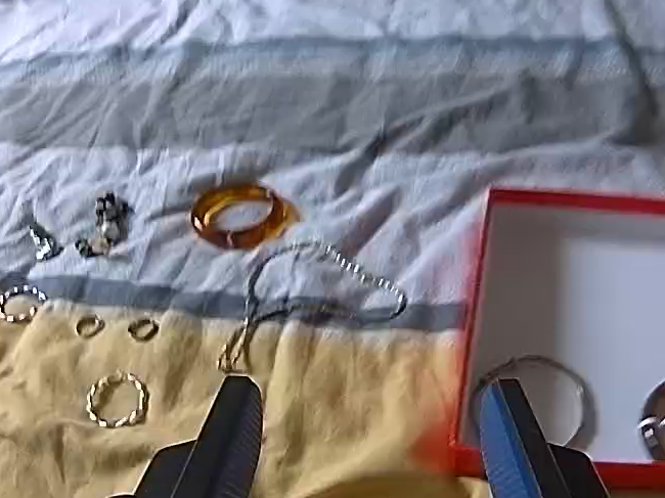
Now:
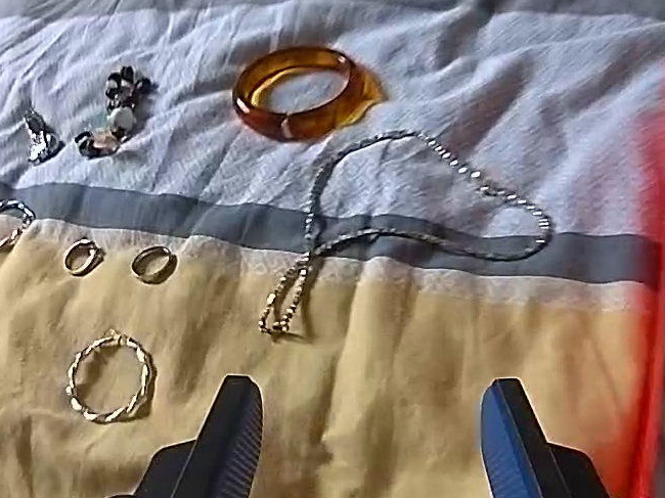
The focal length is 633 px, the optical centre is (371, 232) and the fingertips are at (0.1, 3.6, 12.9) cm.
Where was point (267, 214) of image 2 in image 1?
[219, 297]
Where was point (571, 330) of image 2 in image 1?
[416, 361]
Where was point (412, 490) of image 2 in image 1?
[317, 456]
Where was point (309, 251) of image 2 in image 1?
[248, 319]
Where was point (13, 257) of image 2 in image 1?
[34, 325]
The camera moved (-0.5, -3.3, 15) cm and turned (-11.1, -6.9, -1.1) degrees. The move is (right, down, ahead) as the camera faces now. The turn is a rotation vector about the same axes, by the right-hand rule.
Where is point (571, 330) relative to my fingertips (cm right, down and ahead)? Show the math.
Same point in image 1: (416, 361)
Lens distortion: small
Corrected for the turn = (416, 361) rotated by (11.1, 6.9, 1.1) degrees = (491, 239)
Shift in y = 239 − 330 = -91 px
Pixels from centre = 239 − 232 = 7 px
Depth = (focal length × move down − pixels from centre × move ahead) / shift = (633 × (-3.3) − 7 × 15) / (-91) = (-2088.9 − 105) / (-91) = -2193.9 / (-91) = 24.1 cm
Right of the camera ≈ 8.0 cm
Down from the camera ≈ 3.9 cm
Offset = (right, down, depth) − fingertips = (8.0, 3.9, 24.1) − (0.1, 3.6, 12.9) = (7.9, 0.3, 11.2) cm
Between the fingers? no
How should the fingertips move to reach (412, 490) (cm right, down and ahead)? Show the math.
Same point in image 1: (317, 456)
Lens distortion: large, but it has little effect on this depth
Corrected for the turn = (317, 456) rotated by (11.1, 6.9, 1.1) degrees = (391, 324)
Shift in y = 324 − 490 = -166 px
Pixels from centre = 324 − 232 = 92 px
Depth = (focal length × move down − pixels from centre × move ahead) / shift = (633 × (-3.3) − 92 × 15) / (-166) = (-2088.9 − 1380) / (-166) = -3468.9 / (-166) = 20.9 cm
Right of the camera ≈ 1.5 cm
Down from the camera ≈ 9.0 cm
Offset = (right, down, depth) − fingertips = (1.5, 9.0, 20.9) − (0.1, 3.6, 12.9) = (1.4, 5.4, 8.0) cm
Between the fingers? no
